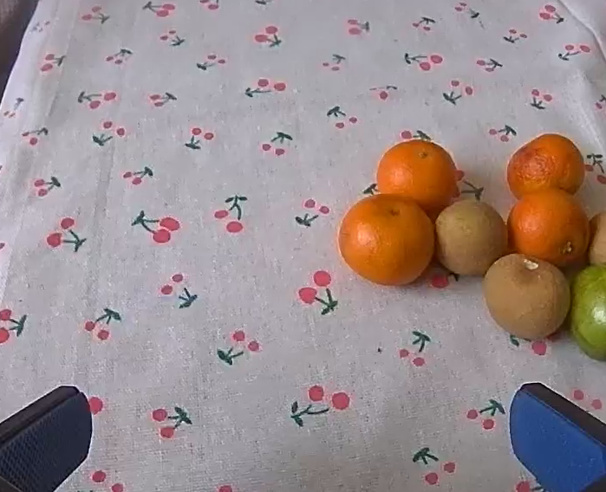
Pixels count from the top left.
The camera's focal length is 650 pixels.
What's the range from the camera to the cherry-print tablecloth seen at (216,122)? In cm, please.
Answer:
27 centimetres
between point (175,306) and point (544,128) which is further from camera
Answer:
point (544,128)
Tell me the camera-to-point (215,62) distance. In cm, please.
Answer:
30 centimetres
